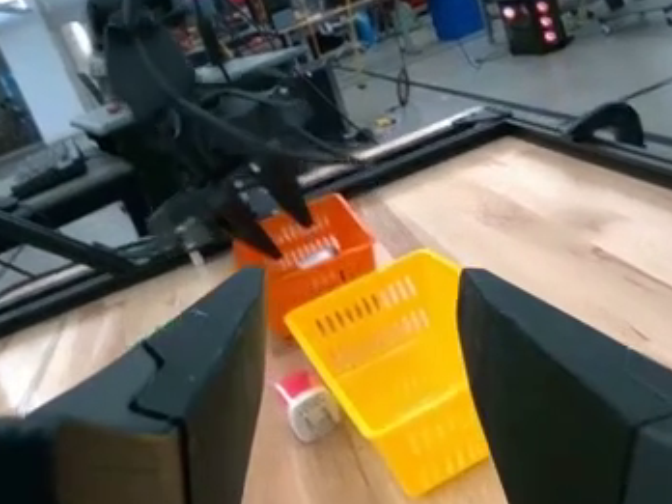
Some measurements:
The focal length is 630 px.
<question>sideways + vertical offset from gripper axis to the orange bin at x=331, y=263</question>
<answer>right by 9 mm; down by 171 mm</answer>
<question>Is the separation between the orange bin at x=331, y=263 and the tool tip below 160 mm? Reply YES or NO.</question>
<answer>NO</answer>
